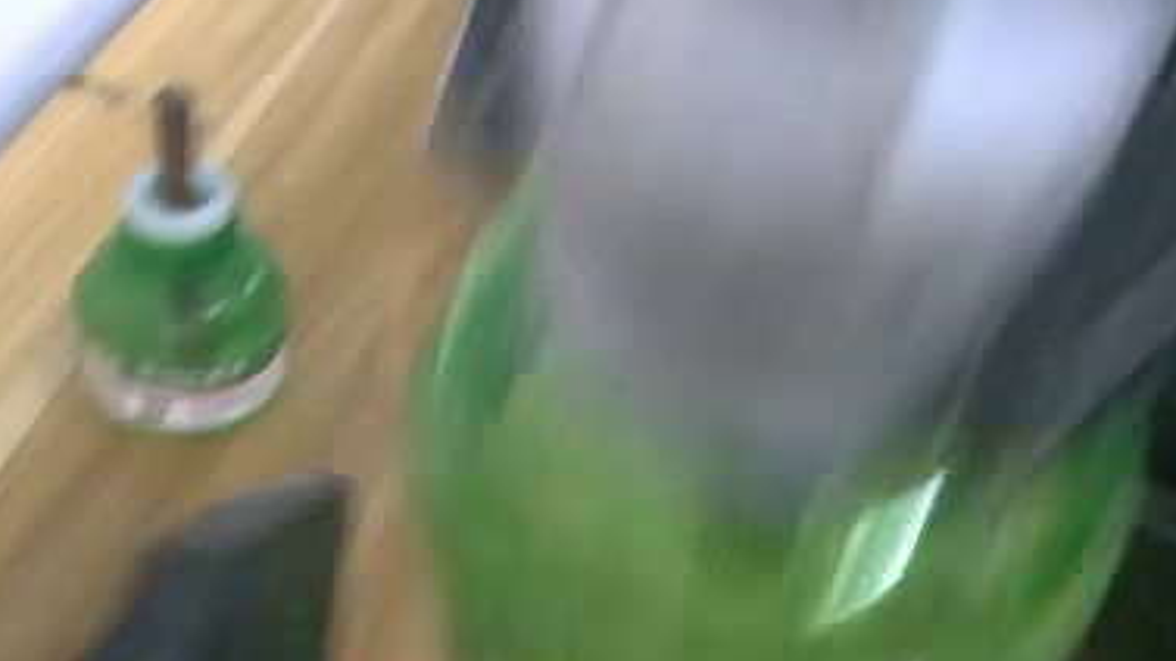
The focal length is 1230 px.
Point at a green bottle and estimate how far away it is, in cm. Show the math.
Location: (185, 313)
Edge pixels: (88, 261), (276, 261)
Size in the image = 276 - 88 = 188 px
Physical size ≈ 4.0 cm
Depth = focal length * physical size / size in the image = 1230 * 4.0 / 188 = 26.2 cm
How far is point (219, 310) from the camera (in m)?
0.272
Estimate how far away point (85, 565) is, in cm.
24.9
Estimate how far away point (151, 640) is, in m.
0.072
